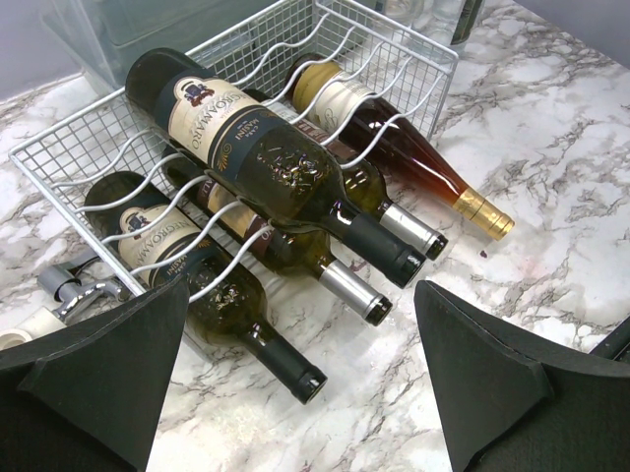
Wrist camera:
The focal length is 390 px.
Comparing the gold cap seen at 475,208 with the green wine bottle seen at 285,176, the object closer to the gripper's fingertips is the green wine bottle.
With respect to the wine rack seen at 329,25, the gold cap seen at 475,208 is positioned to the right in the frame.
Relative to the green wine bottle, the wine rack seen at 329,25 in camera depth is farther.
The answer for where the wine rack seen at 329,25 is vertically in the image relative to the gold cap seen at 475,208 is up.
